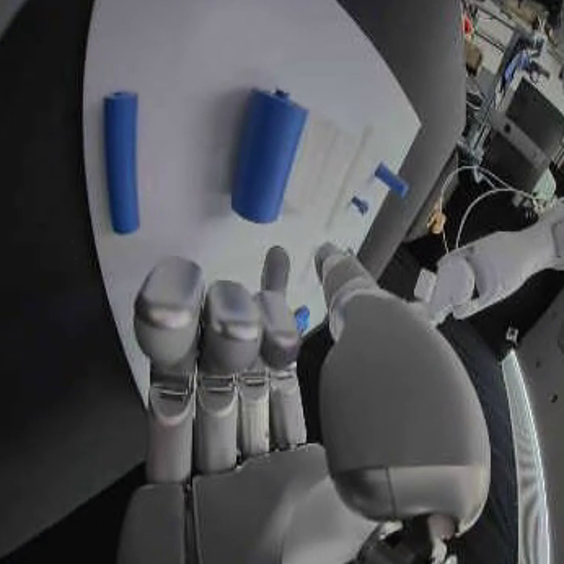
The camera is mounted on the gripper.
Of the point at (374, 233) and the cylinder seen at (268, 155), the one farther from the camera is the point at (374, 233).
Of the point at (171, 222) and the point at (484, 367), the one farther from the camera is the point at (484, 367).
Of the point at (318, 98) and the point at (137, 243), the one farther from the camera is the point at (318, 98).
